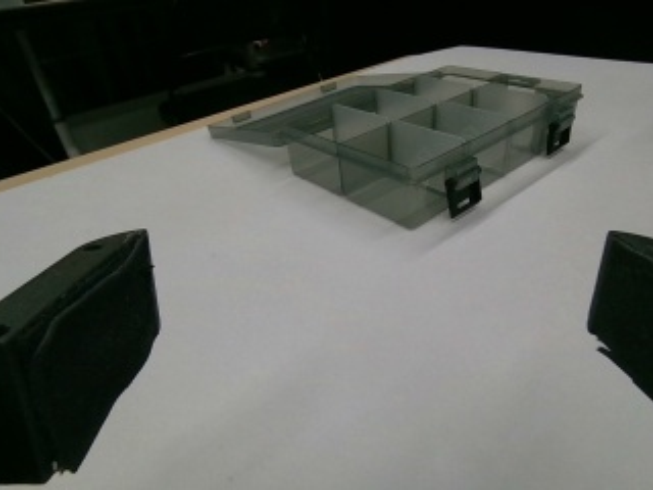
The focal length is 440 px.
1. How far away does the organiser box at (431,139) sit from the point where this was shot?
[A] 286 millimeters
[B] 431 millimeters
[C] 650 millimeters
[A]
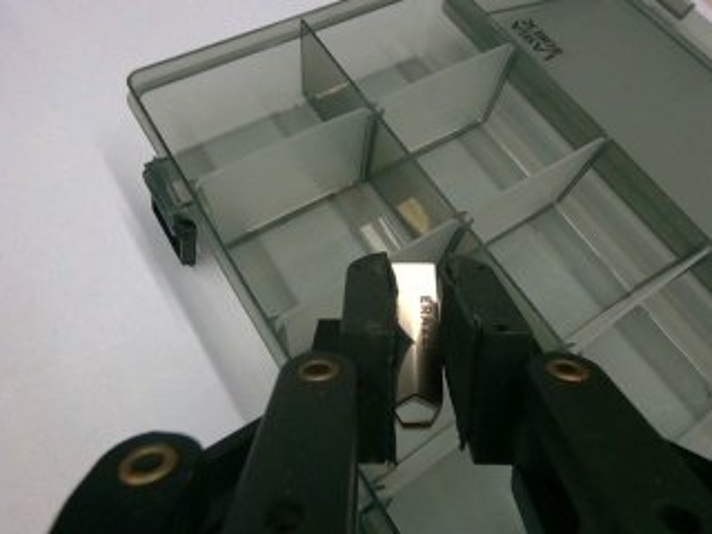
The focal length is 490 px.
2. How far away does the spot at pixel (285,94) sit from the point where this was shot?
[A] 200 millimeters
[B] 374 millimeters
[A]
